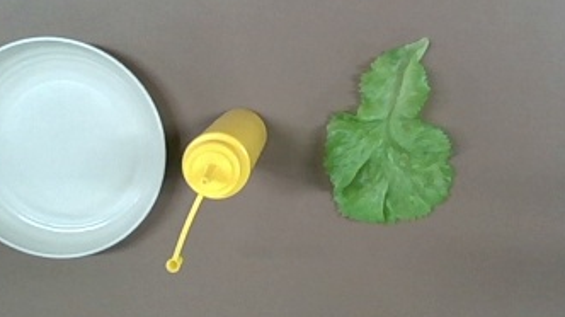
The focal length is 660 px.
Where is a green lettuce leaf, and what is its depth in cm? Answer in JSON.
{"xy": [387, 159], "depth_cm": 58.4}
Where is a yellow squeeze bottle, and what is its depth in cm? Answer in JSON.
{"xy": [220, 155], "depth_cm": 44.9}
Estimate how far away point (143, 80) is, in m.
0.594
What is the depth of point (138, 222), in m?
0.585
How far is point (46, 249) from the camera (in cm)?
59.1
